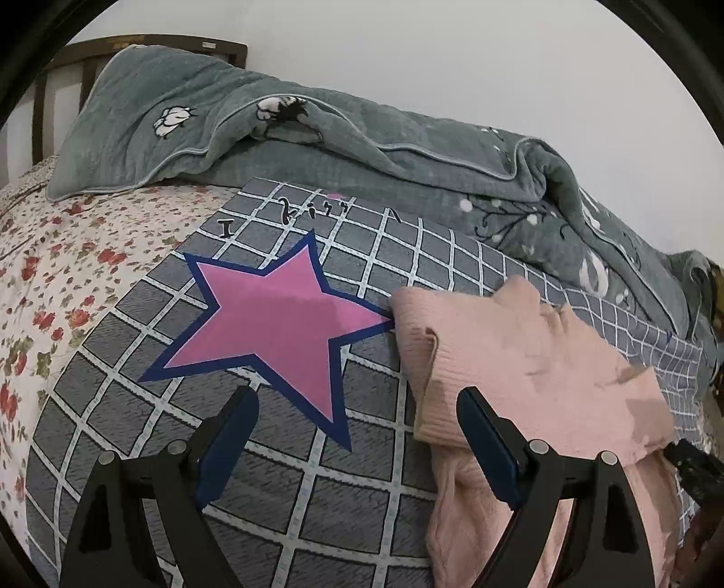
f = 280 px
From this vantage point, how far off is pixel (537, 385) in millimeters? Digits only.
187

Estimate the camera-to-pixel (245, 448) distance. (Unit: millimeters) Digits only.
114

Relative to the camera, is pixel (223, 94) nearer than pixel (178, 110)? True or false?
false

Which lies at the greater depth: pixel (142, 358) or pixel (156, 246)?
pixel (156, 246)

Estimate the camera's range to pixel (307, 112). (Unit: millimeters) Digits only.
283

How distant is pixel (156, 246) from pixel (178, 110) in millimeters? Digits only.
300

